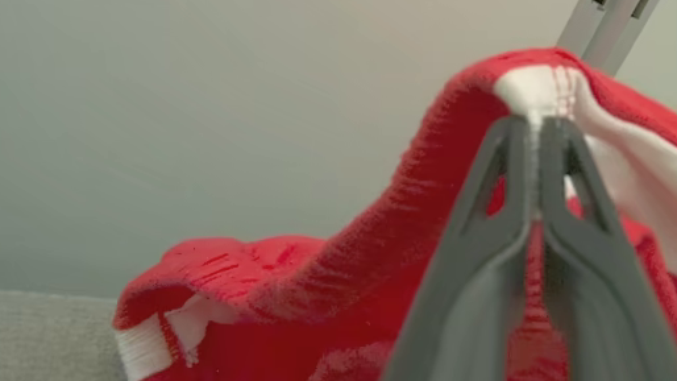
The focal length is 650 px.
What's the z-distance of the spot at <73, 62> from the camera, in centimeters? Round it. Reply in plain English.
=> The estimated depth of the spot at <73, 62> from the camera is 47 centimeters.
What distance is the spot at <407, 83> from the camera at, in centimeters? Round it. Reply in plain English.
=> The camera sees the spot at <407, 83> at a depth of 50 centimeters.
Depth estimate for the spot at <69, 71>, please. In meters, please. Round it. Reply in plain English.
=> The camera sees the spot at <69, 71> at a depth of 0.47 meters.
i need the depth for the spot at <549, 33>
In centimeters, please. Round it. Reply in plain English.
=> The spot at <549, 33> has a depth from the camera of 48 centimeters.
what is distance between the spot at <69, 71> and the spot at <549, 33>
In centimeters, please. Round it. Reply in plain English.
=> The Euclidean distance from the spot at <69, 71> to the spot at <549, 33> measures 34 centimeters.
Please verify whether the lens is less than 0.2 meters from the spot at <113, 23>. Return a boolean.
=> False
